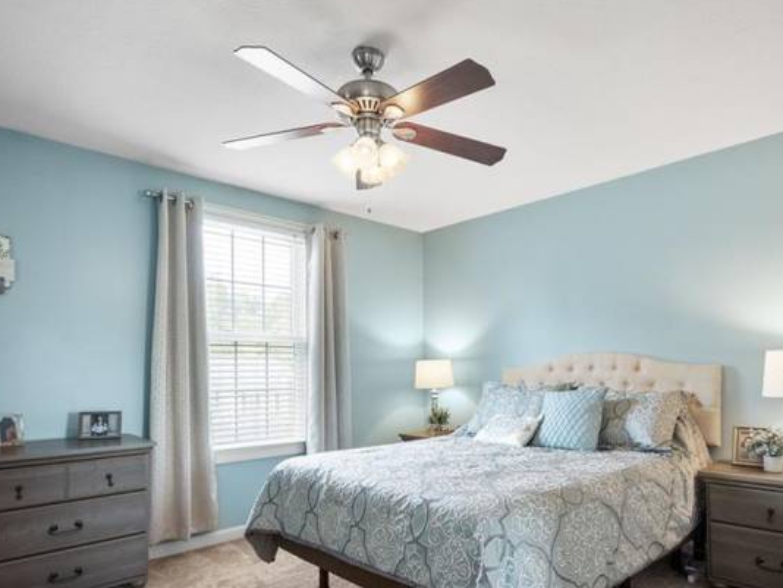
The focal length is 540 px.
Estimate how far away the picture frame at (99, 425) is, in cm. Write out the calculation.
Edge pixels: (76, 425), (122, 425)
Actual size ≈ 27.8 cm
Size in pixels = 122 - 76 = 46 px
Distance = focal length · actual size / size in pixels = 540 · 27.8 / 46 = 326.3 cm
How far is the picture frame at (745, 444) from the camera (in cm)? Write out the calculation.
Edge pixels: (747, 425), (747, 466)
Actual size ≈ 24.6 cm
Size in pixels = 466 - 425 = 41 px
Distance = focal length · actual size / size in pixels = 540 · 24.6 / 41 = 324.0 cm
